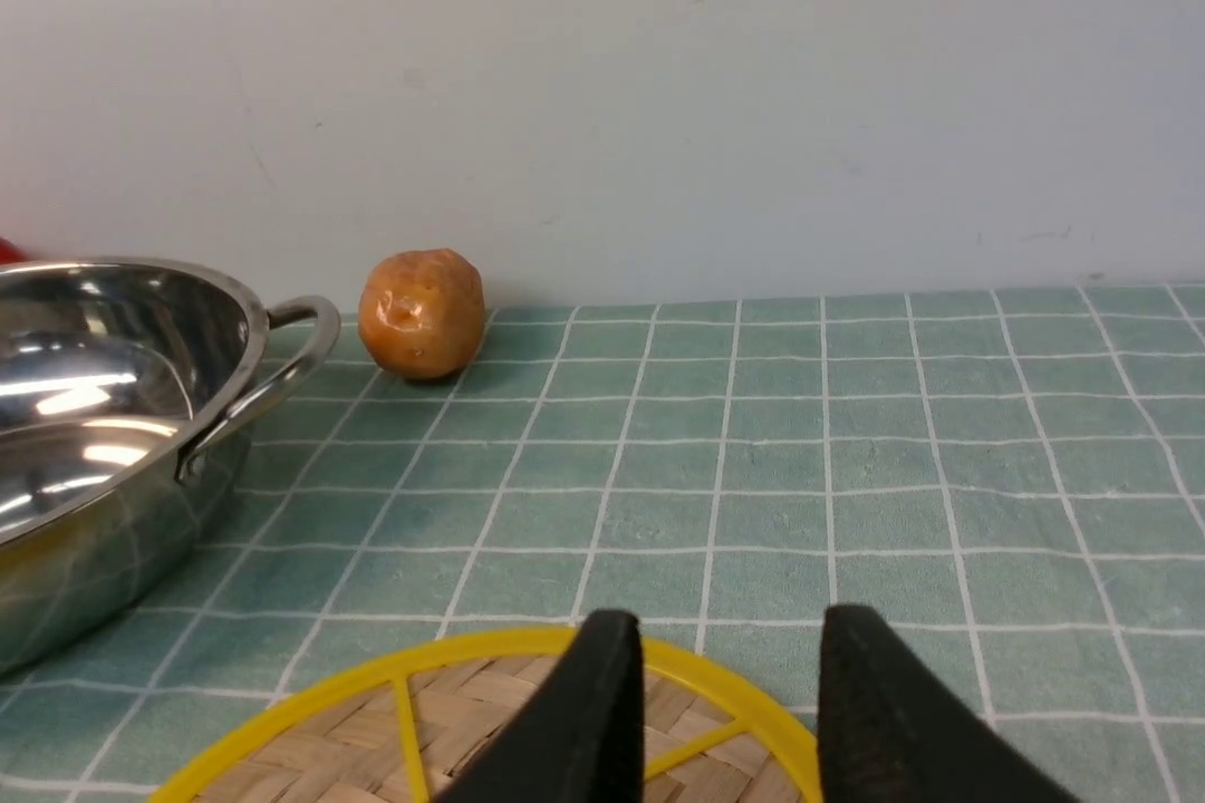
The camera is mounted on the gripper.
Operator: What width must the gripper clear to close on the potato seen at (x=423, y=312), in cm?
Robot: About 6.1cm.
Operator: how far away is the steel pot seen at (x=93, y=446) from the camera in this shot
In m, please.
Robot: About 0.467m from the camera.
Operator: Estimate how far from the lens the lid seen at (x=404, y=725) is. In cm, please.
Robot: It's roughly 29.4cm from the lens.
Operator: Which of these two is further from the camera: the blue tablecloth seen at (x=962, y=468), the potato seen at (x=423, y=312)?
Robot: That would be the potato.
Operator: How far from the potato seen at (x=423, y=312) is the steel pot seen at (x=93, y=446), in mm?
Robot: roughly 162mm
